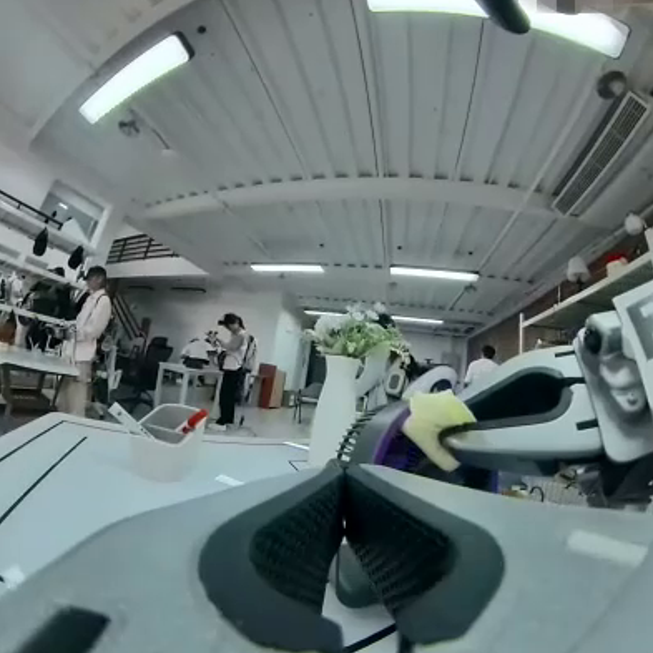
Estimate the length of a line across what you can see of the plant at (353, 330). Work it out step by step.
Physical size ≈ 18.4 cm
Edges: (311, 330), (396, 330)
Size in pixels = 396 − 311 = 85 px
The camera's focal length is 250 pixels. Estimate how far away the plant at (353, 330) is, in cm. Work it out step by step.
Distance from the camera = focal length × physical size ÷ size in pixels = 250 × 18.4 ÷ 85 = 54.1 cm
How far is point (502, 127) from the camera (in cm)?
138.0
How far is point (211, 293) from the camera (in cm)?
498.9
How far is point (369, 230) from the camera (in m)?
3.149
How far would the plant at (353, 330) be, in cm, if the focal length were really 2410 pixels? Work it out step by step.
Distance from the camera = focal length × physical size ÷ size in pixels = 2410 × 18.4 ÷ 85 = 521.7 cm
